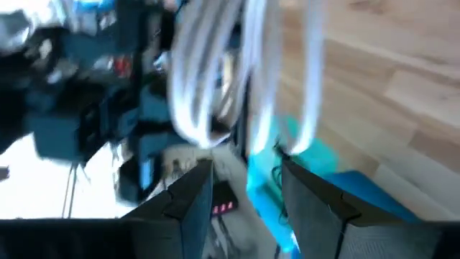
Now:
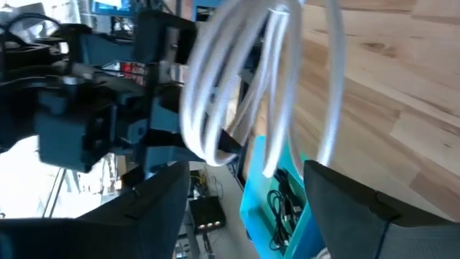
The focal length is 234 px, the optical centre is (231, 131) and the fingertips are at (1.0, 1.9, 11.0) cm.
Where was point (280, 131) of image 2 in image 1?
[268, 103]
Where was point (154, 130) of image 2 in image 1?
[144, 119]
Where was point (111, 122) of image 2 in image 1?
[102, 115]
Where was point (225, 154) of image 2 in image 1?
[219, 134]
